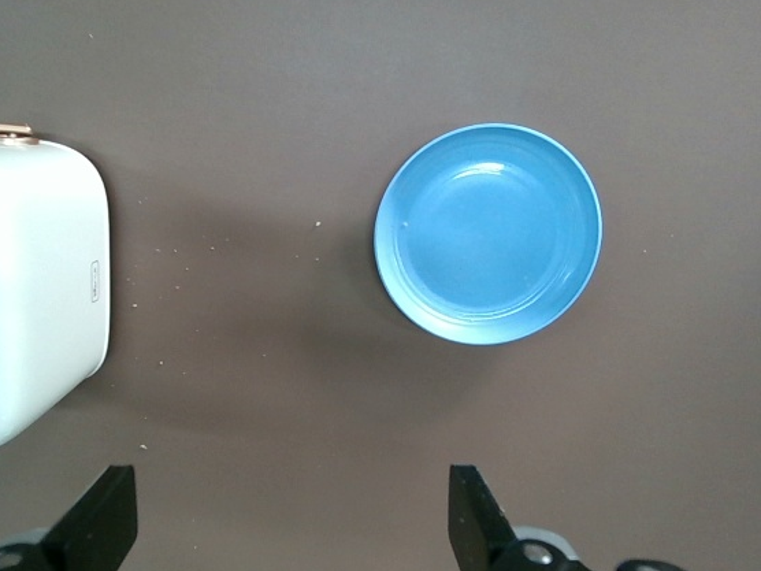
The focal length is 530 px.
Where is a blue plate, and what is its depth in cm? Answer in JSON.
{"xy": [487, 232], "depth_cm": 48.4}
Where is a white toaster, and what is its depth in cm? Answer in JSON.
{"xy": [2, 290], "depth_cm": 35.6}
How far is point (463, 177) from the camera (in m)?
0.47
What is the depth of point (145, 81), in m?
0.47
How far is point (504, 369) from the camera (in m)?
0.53
